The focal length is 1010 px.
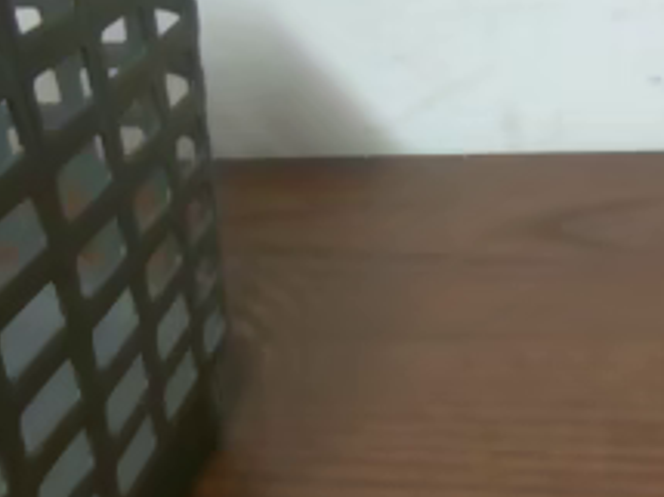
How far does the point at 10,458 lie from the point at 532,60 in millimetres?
415

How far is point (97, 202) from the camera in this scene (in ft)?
0.945

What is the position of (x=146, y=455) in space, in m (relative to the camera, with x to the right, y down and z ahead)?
(-0.055, 0.065, 0.329)

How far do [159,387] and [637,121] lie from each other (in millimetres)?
365

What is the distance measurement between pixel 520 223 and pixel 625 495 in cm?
21.8

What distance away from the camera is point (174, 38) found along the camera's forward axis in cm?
33.7

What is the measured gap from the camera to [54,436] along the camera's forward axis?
273 mm

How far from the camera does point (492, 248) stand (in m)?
0.513

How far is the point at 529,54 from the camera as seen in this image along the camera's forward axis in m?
0.585

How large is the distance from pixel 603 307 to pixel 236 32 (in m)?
0.293

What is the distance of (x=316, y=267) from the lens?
524mm

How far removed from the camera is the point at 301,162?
652 millimetres

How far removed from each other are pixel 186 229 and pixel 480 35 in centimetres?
29.3

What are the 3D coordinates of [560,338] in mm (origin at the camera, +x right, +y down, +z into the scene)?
(101, 39, 434)

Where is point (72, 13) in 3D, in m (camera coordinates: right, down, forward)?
(-0.060, -0.057, 0.271)

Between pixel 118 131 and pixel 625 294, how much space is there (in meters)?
0.255

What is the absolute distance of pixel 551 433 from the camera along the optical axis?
377 mm

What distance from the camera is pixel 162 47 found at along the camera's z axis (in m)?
0.329
